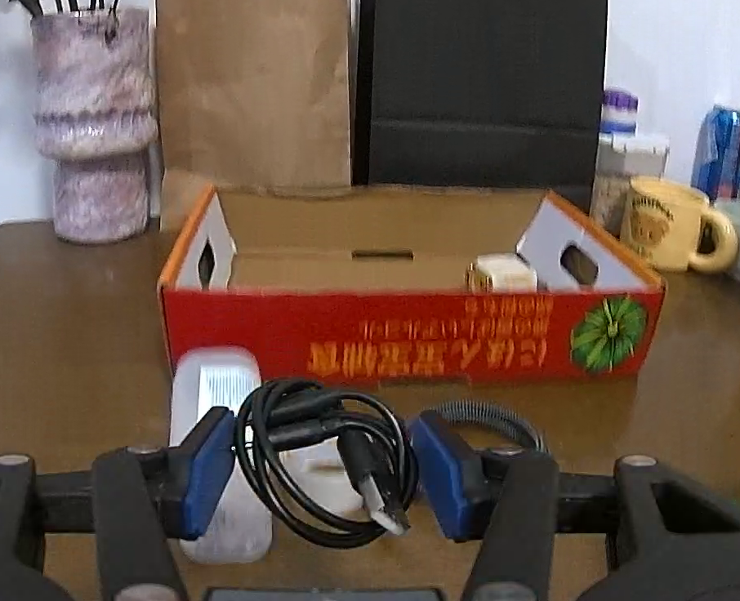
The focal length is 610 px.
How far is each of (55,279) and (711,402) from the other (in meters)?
0.548

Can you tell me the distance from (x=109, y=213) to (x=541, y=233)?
0.432m

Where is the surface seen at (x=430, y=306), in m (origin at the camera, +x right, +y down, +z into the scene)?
(0.036, 0.004, 0.360)

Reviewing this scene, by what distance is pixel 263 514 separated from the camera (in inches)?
9.70

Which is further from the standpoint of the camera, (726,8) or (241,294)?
(726,8)

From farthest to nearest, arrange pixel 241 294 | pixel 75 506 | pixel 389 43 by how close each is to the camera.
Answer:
pixel 389 43
pixel 241 294
pixel 75 506

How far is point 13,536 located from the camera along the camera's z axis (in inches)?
2.68

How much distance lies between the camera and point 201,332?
353 millimetres

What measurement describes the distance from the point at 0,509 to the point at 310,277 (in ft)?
1.541

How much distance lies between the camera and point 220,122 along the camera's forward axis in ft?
1.977

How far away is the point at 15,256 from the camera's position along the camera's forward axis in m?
0.544

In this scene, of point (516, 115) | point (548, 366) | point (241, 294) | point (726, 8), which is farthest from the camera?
point (726, 8)

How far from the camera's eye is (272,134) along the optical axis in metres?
0.607

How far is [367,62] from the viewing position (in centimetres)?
57.2

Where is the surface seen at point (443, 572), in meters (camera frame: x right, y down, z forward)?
(0.035, 0.123, 0.256)

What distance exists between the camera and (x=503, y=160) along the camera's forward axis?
61.4cm

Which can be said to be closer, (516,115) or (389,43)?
(389,43)

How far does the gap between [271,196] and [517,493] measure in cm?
49.0

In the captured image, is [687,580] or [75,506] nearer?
[687,580]

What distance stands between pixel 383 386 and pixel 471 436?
0.070 meters

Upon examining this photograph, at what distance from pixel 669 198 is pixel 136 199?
593 millimetres

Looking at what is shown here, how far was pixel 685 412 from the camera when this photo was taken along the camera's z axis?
369mm

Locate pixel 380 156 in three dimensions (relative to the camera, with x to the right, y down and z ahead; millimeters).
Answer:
(11, -143, 594)
